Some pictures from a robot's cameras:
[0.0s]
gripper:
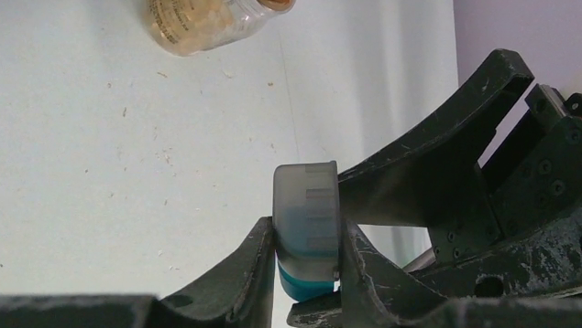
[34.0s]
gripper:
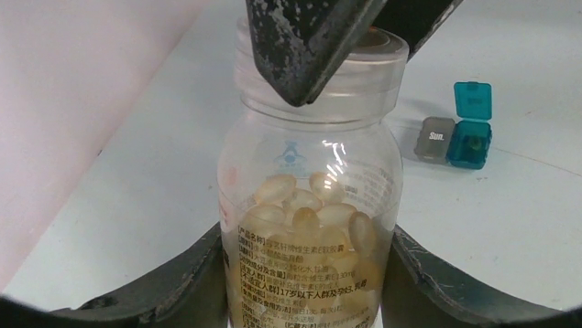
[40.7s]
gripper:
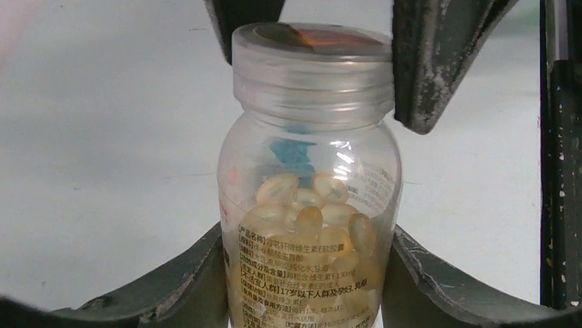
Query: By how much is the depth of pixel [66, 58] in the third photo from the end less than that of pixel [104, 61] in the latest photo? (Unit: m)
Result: 0.317 metres
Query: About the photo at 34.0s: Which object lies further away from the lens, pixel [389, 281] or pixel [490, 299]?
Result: pixel [389, 281]
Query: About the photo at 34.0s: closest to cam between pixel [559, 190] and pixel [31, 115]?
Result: pixel [559, 190]
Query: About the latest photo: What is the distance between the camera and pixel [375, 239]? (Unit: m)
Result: roughly 0.099 metres
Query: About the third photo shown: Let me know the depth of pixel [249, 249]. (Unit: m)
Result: roughly 0.100 metres
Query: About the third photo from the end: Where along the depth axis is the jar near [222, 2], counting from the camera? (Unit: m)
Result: roughly 0.214 metres
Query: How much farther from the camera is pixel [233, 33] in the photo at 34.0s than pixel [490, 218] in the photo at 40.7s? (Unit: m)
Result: 0.287 metres
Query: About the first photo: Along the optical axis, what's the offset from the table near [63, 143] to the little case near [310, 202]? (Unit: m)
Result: roughly -0.090 metres
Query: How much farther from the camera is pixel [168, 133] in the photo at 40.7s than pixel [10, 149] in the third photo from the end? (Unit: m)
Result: 0.245 metres
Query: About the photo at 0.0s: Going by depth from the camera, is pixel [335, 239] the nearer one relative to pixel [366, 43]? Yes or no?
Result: yes
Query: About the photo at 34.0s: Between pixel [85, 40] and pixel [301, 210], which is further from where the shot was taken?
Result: pixel [85, 40]
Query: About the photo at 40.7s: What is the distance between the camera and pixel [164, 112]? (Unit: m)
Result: roughly 0.467 metres
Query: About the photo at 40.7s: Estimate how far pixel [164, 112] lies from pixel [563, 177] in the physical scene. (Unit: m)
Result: roughly 0.405 metres
